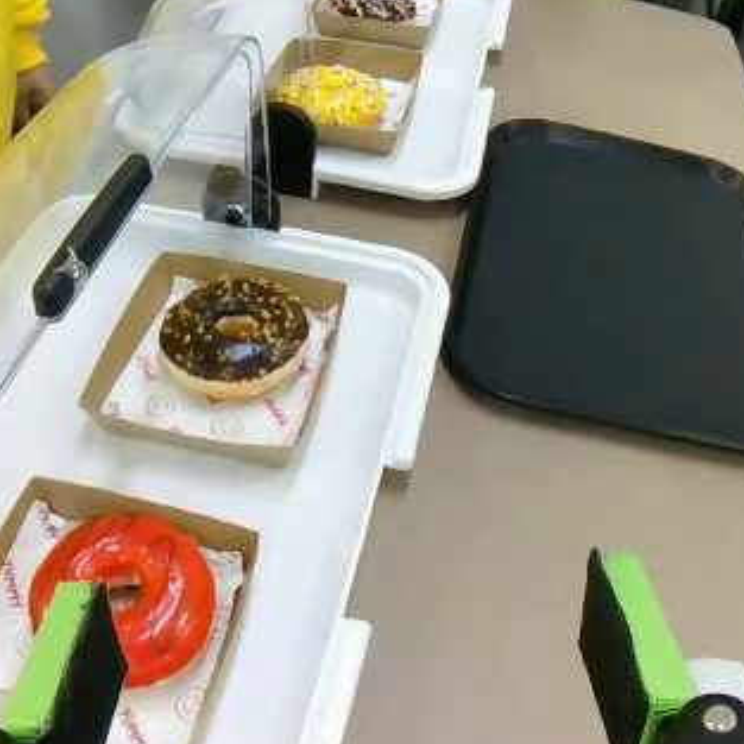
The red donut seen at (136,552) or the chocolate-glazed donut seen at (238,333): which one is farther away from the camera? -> the chocolate-glazed donut
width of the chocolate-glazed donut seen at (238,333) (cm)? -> 9.0 cm
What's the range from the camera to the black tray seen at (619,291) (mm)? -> 610 mm
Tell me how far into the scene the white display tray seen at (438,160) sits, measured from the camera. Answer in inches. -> 27.7 in
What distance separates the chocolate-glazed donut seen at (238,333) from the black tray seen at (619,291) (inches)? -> 11.4 in
